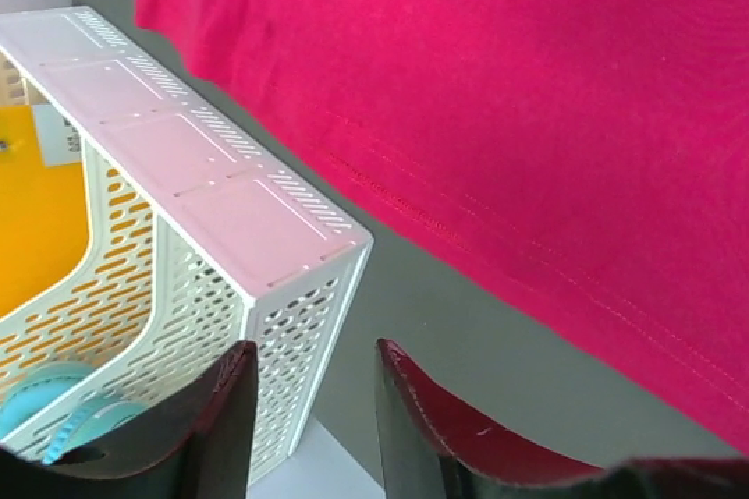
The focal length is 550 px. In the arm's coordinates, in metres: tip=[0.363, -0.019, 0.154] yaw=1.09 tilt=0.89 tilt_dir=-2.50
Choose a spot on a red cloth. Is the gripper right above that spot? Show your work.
Red cloth: at (533, 109)
Where the gripper would land: (553, 222)
Gap right in the image ≈ -0.017 m
Gap up in the image ≈ 0.043 m
Image right, in the arm's axes = (cos(yaw), sin(yaw)) = (cos(1.09), sin(1.09)) = (0.462, 0.887)
Image up, in the arm's axes = (-sin(yaw), cos(yaw)) = (-0.887, 0.462)
Move = gap right * image right + gap up * image up = -0.017 * (0.462, 0.887) + 0.043 * (-0.887, 0.462) = (-0.046, 0.005) m
New position = tip + move = (0.363, -0.019) + (-0.046, 0.005) = (0.317, -0.014) m
Length of the move = sqrt((-0.046)^2 + 0.005^2) = 0.046 m
Lined up (within 0.02 m)? 0.046 >= 0.02, so no
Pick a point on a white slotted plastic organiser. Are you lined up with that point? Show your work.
White slotted plastic organiser: at (215, 248)
Where the gripper would land: (553, 222)
Gap right in the image ≈ -0.128 m
Gap up in the image ≈ -0.031 m
Image right, in the arm's axes = (cos(yaw), sin(yaw)) = (cos(1.09), sin(1.09)) = (0.462, 0.887)
Image up, in the arm's axes = (-sin(yaw), cos(yaw)) = (-0.887, 0.462)
Move = gap right * image right + gap up * image up = -0.128 * (0.462, 0.887) + (-0.031) * (-0.887, 0.462) = (-0.032, -0.128) m
New position = tip + move = (0.363, -0.019) + (-0.032, -0.128) = (0.331, -0.147) m
Length of the move = sqrt((-0.032)^2 + (-0.128)^2) = 0.132 m
Lined up (within 0.02 m)? 0.132 >= 0.02, so no
